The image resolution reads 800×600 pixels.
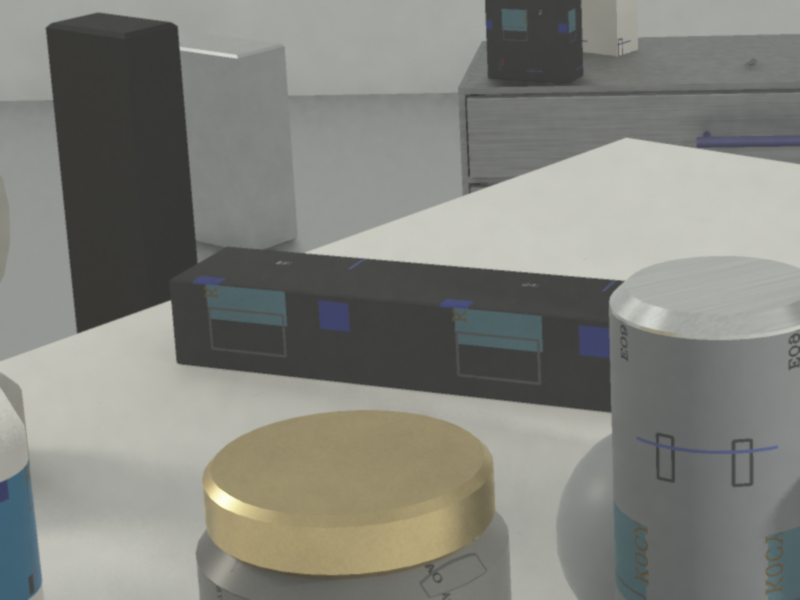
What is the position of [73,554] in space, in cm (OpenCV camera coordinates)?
(-10.7, 8.4, 72.0)

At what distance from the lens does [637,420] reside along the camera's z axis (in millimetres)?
520

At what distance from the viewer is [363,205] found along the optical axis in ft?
11.840

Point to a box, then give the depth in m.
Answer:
(398,325), 0.842 m

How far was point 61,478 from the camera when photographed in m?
0.782

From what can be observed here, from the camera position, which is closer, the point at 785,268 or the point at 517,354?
the point at 785,268

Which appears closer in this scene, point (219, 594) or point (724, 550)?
point (219, 594)

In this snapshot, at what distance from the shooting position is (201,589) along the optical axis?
49.7cm

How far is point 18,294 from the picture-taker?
324.2cm

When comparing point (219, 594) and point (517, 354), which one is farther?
point (517, 354)

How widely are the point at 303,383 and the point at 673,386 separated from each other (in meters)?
0.368

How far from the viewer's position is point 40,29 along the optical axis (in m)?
4.446

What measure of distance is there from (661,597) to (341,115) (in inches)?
146.79

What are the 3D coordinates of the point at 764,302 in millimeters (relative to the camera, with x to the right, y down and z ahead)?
(85, 1, 510)

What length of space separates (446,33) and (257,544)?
390.1cm

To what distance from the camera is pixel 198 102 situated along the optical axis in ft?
11.019

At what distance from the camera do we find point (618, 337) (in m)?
0.521

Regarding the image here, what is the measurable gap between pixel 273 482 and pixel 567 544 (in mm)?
155
